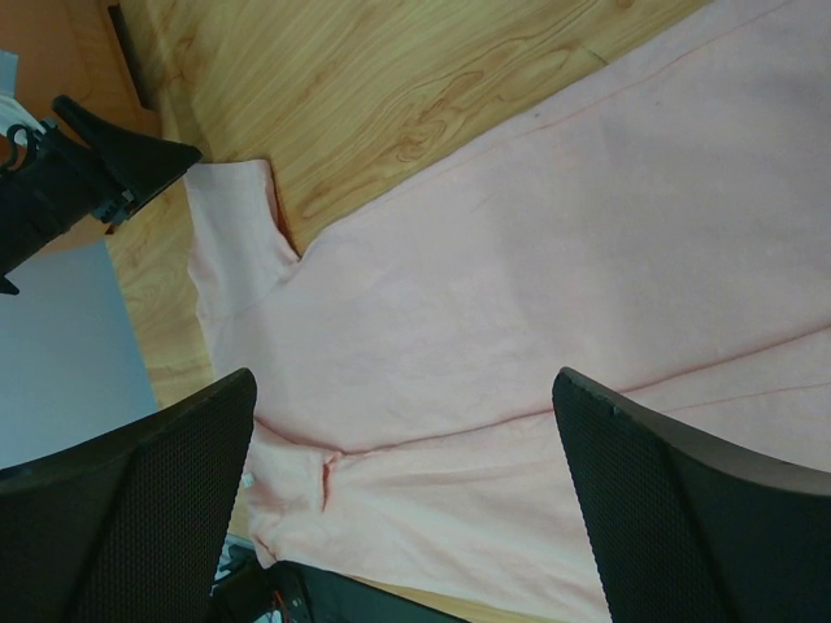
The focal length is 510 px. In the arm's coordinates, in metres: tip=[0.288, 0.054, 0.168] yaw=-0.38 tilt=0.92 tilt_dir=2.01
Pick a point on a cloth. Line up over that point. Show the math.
Cloth: at (630, 234)
Going straight down, the gripper lands at: (616, 286)
Offset right in the picture ≈ 0.004 m
Offset up in the picture ≈ 0.027 m
Picture right, in the arm's axes = (cos(yaw), sin(yaw)) = (cos(-0.38), sin(-0.38)) = (0.929, -0.371)
Picture up, in the arm's axes = (-sin(yaw), cos(yaw)) = (0.371, 0.929)
Move = offset right × picture right + offset up × picture up = 0.004 × (0.929, -0.371) + 0.027 × (0.371, 0.929) = (0.014, 0.024) m
Target = tip + move = (0.288, 0.054) + (0.014, 0.024) = (0.302, 0.078) m
Length of the move = √(0.014² + 0.024²) = 0.028 m
Lined up before the move (within 0.02 m)? 0.028 ≥ 0.02, so no
